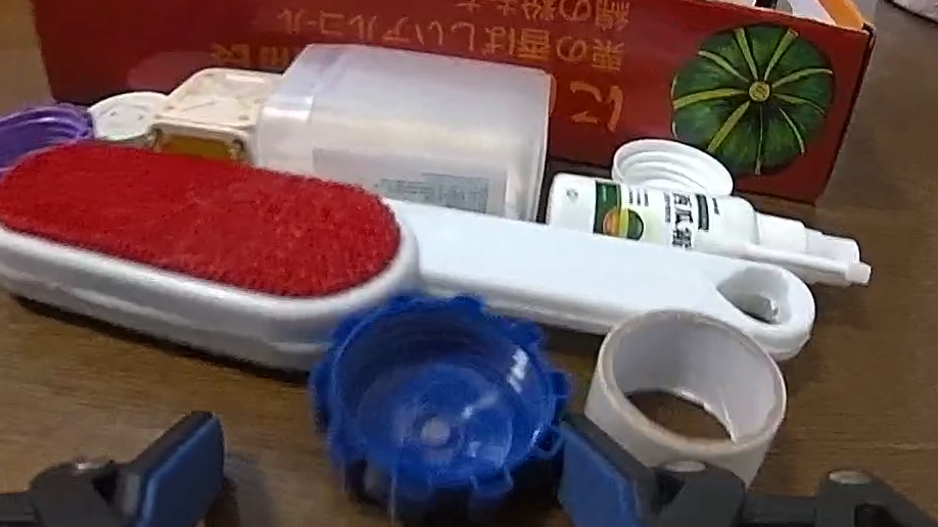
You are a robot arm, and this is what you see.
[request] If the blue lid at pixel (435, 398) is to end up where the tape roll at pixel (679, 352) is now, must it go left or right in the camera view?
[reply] Right
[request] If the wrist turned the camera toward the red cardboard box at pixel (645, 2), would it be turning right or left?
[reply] Right
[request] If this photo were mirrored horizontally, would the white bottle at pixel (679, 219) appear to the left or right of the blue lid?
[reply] Left
